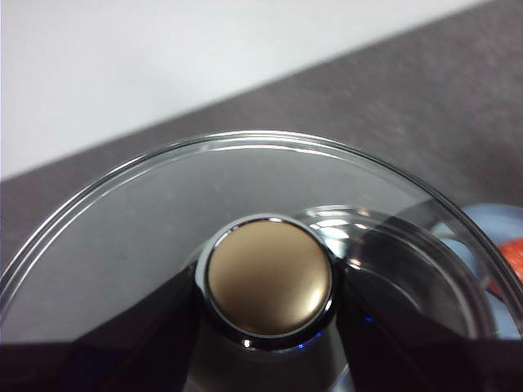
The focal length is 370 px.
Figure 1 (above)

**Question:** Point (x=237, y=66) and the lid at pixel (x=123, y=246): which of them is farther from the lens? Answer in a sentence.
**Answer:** Point (x=237, y=66), it's more distant.

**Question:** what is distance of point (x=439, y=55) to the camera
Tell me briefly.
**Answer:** Depth: 31.8 in.

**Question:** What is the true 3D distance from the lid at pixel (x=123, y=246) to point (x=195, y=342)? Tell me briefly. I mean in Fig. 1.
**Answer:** Roughly 3.1 in.

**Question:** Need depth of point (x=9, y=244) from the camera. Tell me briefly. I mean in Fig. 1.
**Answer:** Estimated at 24.0 in.

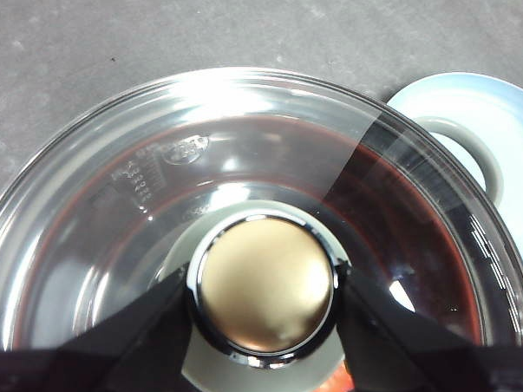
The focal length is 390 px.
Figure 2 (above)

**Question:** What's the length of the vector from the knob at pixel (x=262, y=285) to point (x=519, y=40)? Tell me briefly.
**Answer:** Approximately 17.6 in.

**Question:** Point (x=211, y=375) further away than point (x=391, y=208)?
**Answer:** no

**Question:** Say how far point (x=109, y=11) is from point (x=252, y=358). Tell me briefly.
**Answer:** About 15.4 in.

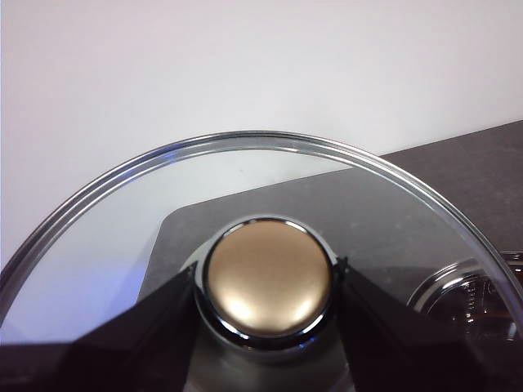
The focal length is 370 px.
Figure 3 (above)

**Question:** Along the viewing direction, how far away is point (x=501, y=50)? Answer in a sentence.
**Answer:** I'd say 28.1 in.

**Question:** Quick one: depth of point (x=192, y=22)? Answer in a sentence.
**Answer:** Point (x=192, y=22) sits about 26.0 in away.

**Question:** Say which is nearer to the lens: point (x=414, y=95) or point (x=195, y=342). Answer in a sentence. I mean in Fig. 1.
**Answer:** The closer one is point (x=195, y=342).

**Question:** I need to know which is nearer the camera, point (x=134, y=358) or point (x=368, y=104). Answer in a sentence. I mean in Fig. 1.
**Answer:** Point (x=134, y=358) is closer to the camera.

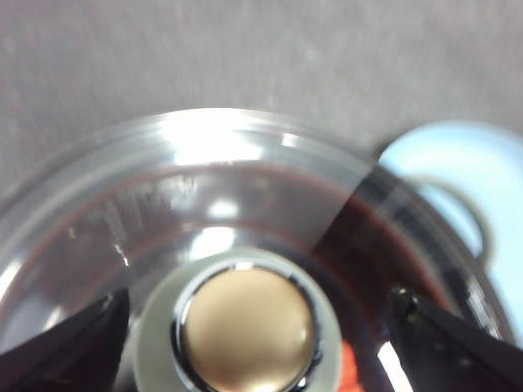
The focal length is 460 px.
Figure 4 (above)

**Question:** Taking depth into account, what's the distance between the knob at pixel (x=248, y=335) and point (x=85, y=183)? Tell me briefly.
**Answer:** ~5.1 in

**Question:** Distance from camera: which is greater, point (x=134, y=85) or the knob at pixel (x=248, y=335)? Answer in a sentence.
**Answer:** The more distant is point (x=134, y=85).

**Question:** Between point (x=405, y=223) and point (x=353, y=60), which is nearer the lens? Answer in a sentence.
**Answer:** It looks like point (x=405, y=223) is nearer.

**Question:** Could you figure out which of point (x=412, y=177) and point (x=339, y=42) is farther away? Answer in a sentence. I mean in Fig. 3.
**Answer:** Point (x=339, y=42) lies farther out.

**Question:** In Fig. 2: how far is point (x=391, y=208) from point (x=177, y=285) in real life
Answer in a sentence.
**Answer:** It's about 5.3 in.

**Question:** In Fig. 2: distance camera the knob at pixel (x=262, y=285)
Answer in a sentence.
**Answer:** The camera is 4.4 in from the knob at pixel (x=262, y=285).

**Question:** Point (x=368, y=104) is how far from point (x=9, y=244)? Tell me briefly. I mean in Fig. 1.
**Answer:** Just about 26.8 in.

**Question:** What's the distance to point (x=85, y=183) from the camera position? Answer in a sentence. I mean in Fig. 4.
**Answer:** Its depth is about 8.7 in.

